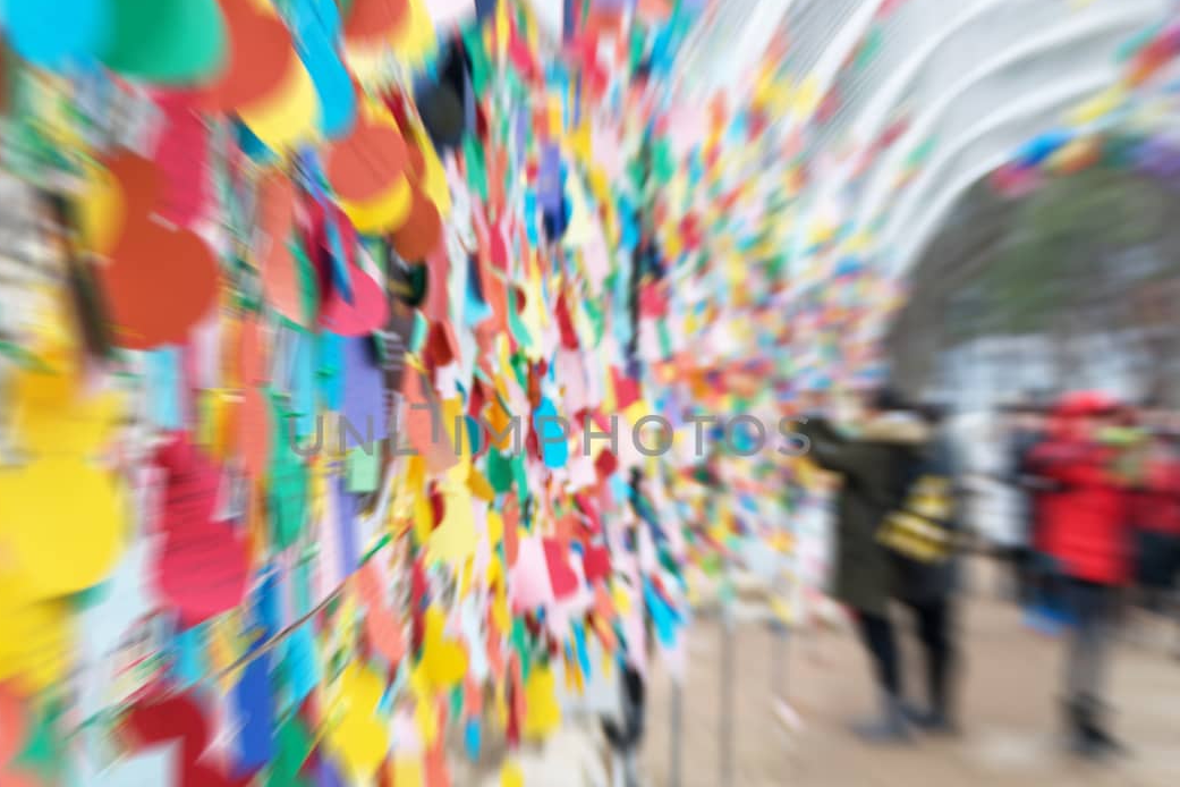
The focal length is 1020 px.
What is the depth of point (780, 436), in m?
4.30
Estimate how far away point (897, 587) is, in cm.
390.1
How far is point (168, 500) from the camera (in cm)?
77.1
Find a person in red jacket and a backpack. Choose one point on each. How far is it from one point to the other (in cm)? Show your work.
Person in red jacket: at (1086, 550), depth ≈ 419.6 cm
Backpack: at (922, 517), depth ≈ 384.5 cm
Gap across the image ≈ 82.4 cm
Depth gap = 419.6 - 384.5 = 35.1 cm
Straight-line distance = sqrt(gap across the image^2 + depth gap^2) = sqrt(82.4^2 + 35.1^2) = 89.6 cm
